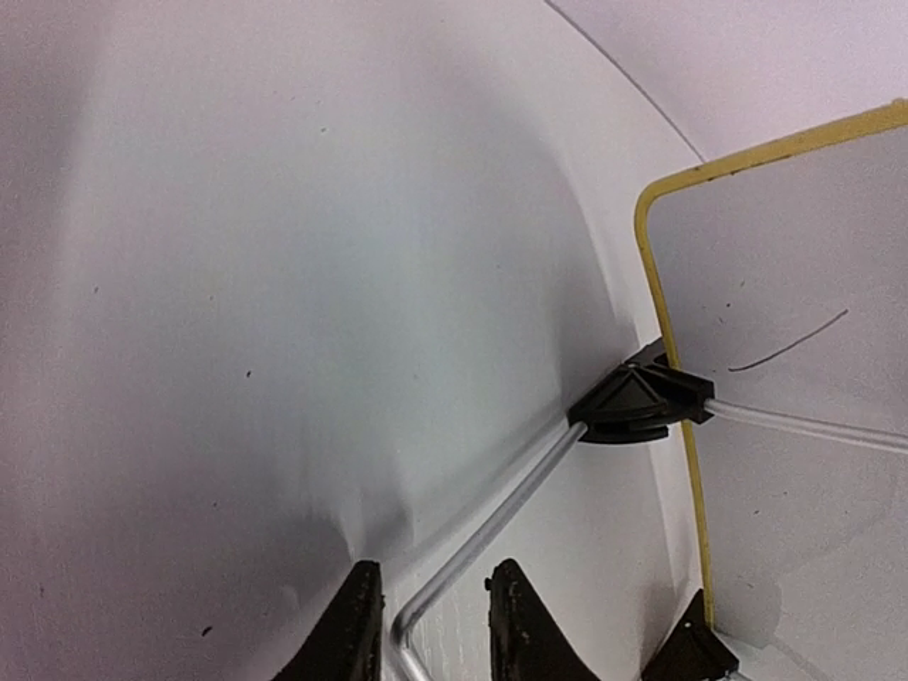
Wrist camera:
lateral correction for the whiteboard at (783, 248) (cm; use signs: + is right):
9.1
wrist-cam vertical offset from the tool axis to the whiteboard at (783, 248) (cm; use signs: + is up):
6.2
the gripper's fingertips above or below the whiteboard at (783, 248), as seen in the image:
below
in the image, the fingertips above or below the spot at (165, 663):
above
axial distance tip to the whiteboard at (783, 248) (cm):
4.3
